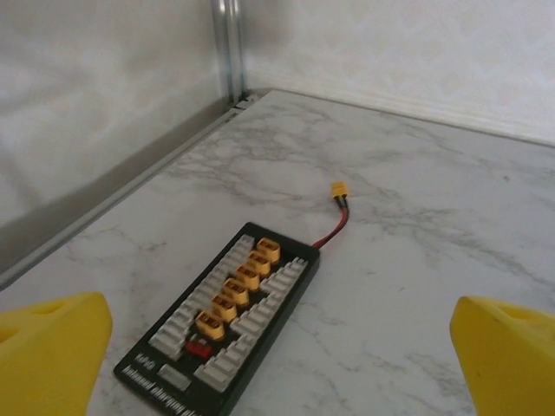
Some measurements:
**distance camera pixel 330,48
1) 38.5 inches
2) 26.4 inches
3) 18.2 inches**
3

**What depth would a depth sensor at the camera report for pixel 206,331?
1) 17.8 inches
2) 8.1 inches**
2

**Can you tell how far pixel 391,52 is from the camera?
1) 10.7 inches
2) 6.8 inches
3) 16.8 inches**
3

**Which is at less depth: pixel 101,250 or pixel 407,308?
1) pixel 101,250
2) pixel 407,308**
2

